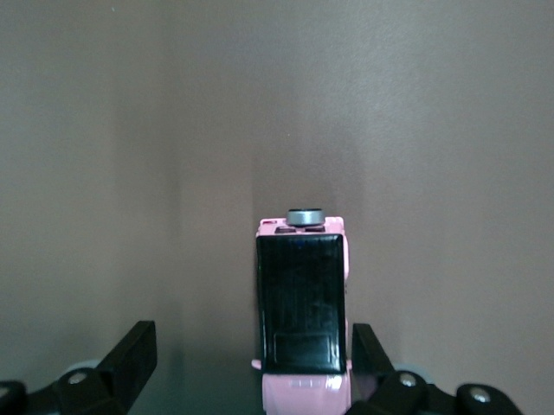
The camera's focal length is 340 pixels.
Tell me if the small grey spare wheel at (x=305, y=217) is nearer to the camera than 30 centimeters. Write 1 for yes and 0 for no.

1

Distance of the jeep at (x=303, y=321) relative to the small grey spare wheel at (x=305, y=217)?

About 5.1 centimeters.

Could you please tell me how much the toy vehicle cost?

I'm sorry, but the photo can't tell me what the toy vehicle cost.

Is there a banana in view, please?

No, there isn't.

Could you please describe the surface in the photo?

It is a plain, smooth, greyish-brown surface with a slight sheen.

